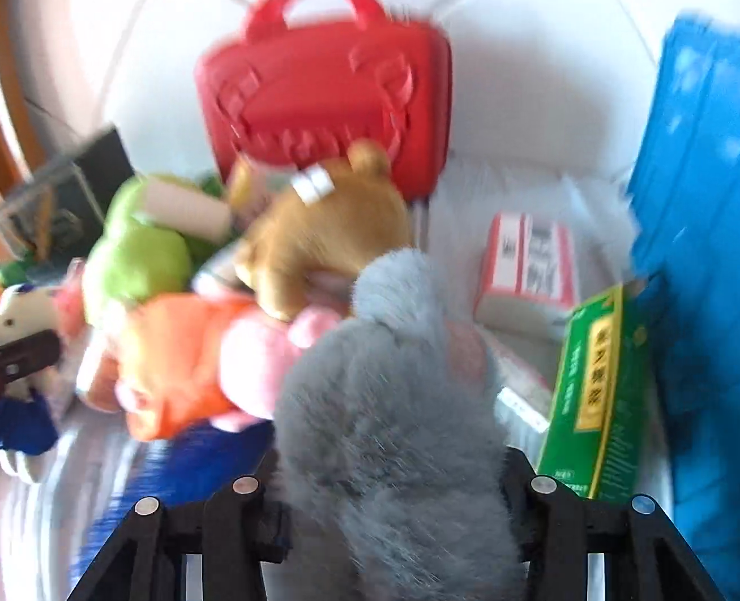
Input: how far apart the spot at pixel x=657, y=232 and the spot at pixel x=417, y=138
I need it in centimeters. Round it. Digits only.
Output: 27
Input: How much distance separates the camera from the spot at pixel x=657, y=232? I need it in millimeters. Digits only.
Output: 195
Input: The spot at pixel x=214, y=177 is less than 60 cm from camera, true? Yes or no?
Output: yes
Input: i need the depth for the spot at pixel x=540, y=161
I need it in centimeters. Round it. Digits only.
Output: 51
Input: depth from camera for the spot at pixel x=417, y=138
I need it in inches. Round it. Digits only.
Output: 14
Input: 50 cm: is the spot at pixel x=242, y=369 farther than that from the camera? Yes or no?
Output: no
